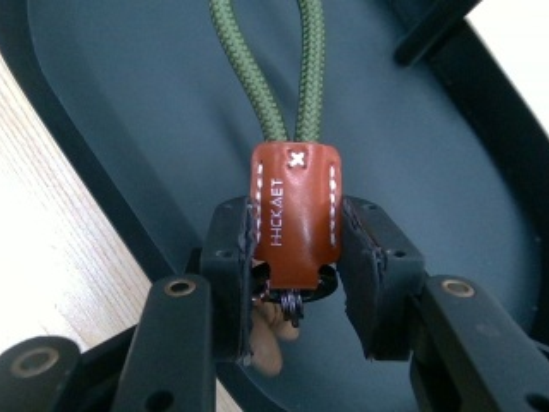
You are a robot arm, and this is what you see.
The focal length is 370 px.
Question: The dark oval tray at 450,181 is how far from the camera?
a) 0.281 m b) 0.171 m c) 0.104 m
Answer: b)

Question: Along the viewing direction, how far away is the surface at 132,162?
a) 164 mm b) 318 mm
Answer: a)

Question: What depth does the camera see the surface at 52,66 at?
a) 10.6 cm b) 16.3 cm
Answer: b)

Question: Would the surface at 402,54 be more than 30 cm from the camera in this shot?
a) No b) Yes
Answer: a)

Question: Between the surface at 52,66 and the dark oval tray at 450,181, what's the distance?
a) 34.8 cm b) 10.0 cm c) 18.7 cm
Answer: c)

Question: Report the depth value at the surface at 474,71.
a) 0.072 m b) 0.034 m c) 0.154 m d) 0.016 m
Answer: c)

